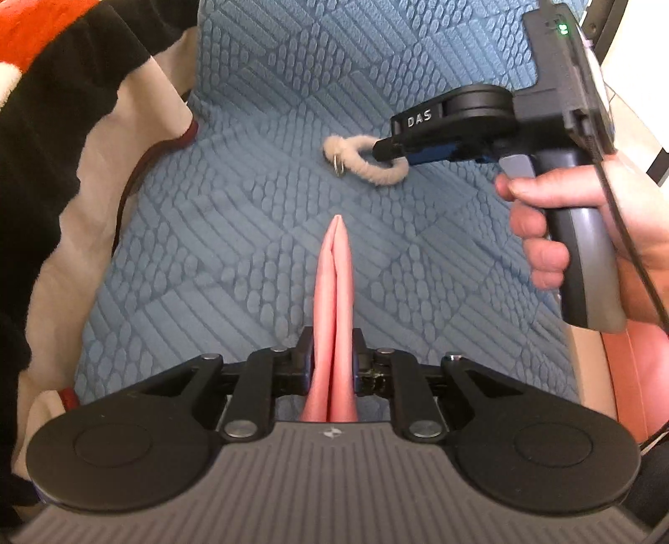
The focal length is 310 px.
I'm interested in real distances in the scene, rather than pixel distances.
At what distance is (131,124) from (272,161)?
0.411 ft

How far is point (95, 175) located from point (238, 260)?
0.124 meters

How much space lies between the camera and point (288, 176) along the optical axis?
0.245 metres

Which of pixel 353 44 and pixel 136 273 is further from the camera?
pixel 353 44

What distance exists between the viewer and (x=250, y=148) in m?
0.251

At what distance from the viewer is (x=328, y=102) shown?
28.2 cm

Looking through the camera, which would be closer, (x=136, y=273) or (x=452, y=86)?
(x=136, y=273)

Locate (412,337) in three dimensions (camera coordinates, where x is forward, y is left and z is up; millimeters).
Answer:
(193, -53, -48)

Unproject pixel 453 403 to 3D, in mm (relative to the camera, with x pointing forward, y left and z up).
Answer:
(76, -34, -39)

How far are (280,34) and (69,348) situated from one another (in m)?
0.297

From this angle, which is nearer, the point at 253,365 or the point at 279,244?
the point at 253,365

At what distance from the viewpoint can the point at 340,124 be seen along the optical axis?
29.4 cm

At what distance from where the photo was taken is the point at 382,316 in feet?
0.646

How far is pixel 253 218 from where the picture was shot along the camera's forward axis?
0.708 feet

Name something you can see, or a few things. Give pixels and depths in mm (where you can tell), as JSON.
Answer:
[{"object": "fluffy cream hair ring", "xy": [366, 167]}, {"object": "blue quilted seat cushion", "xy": [259, 234], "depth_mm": 210}, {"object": "flat pink pouch", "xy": [336, 293], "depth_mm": 138}]

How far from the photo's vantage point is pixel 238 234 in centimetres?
20.6

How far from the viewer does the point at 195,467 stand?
0.044 meters

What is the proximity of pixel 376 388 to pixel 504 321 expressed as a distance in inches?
6.68
